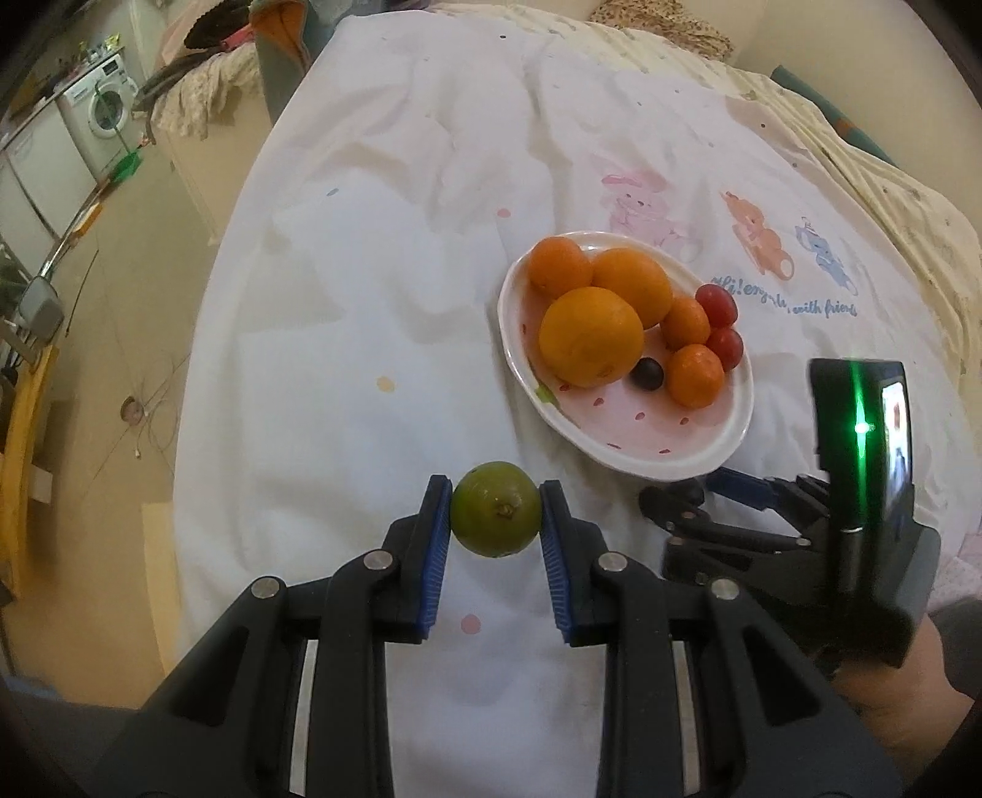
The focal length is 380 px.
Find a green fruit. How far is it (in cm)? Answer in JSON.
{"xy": [496, 505], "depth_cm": 10.4}
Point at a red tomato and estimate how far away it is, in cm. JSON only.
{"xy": [717, 303], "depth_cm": 24.6}
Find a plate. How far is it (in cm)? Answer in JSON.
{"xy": [632, 430], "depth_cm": 23.4}
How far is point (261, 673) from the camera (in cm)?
4.2
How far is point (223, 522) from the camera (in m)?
0.167
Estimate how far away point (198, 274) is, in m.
0.795
